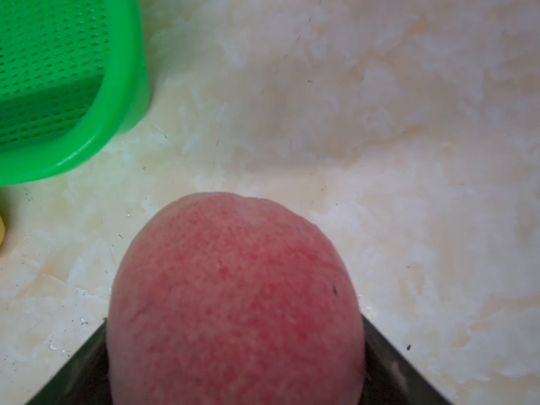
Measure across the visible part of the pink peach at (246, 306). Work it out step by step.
Real size ≈ 6.5 cm
Endpoints: (109, 306), (358, 306)
Apparent size = 358 - 109 = 249 px
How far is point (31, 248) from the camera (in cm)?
24.5
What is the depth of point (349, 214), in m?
0.20
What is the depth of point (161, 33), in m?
0.22
